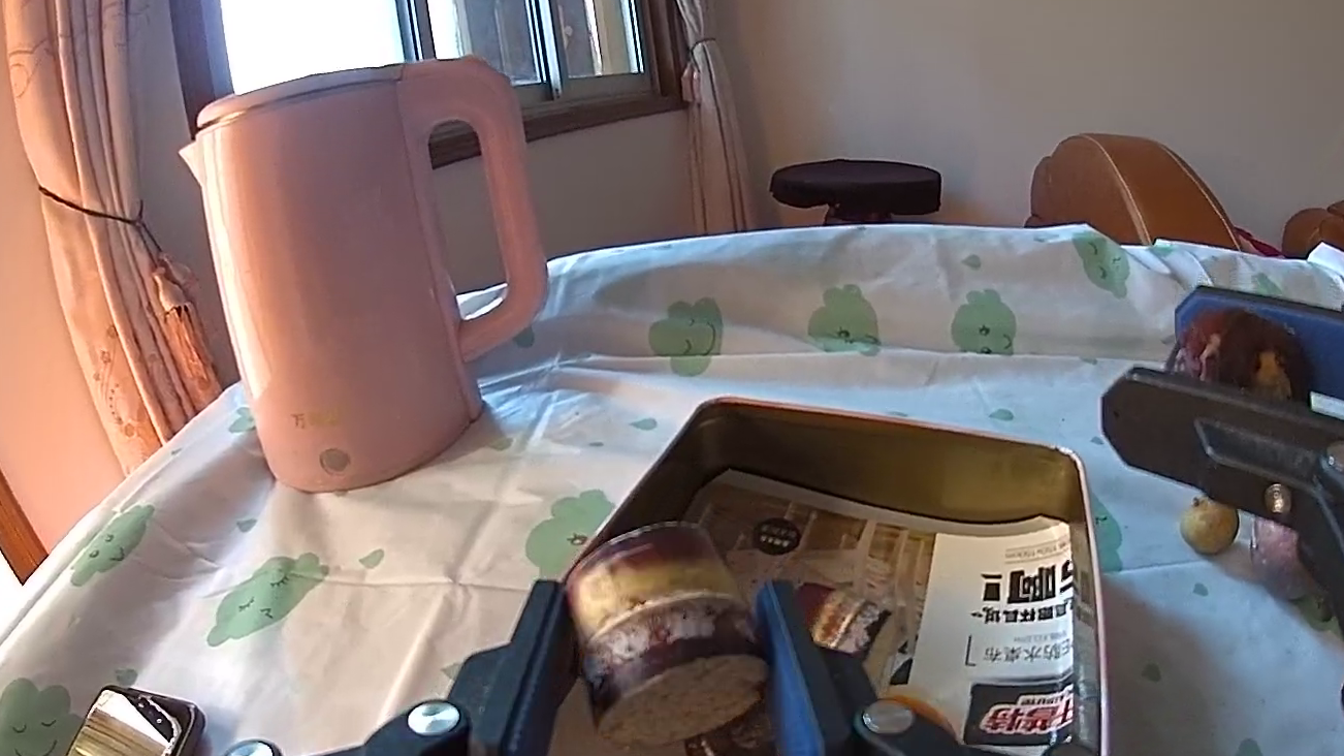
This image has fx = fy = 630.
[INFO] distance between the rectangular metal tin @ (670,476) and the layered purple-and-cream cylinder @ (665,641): 13 centimeters
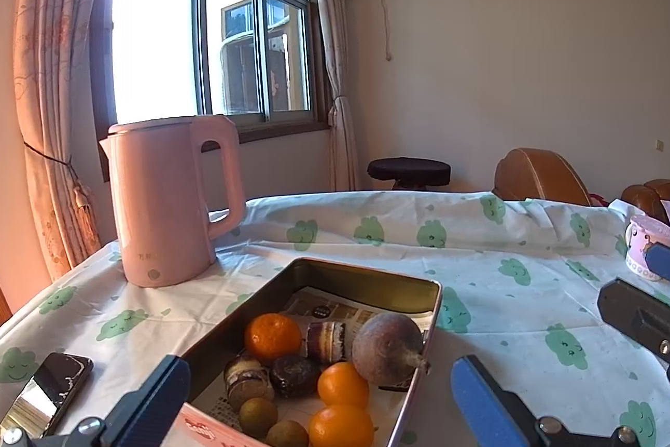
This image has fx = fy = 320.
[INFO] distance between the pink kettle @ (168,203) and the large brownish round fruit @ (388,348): 31 centimeters
